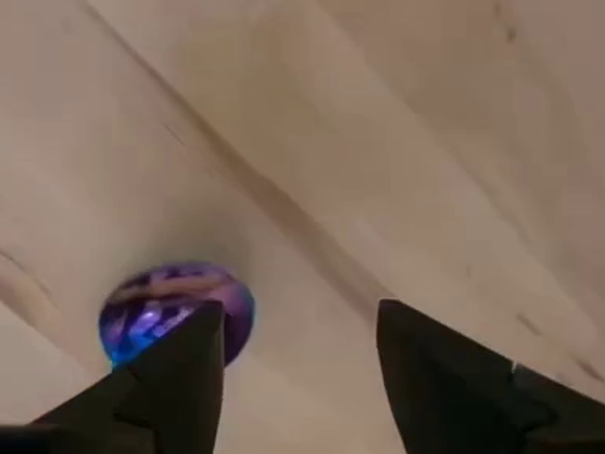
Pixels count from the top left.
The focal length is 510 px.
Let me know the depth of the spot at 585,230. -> 163 millimetres
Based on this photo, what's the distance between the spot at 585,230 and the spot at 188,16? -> 133 millimetres
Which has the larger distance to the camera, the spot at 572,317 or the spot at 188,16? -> the spot at 572,317
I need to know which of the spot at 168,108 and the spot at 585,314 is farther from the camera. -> the spot at 585,314
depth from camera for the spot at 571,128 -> 154 millimetres
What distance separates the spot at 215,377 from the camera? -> 92 millimetres
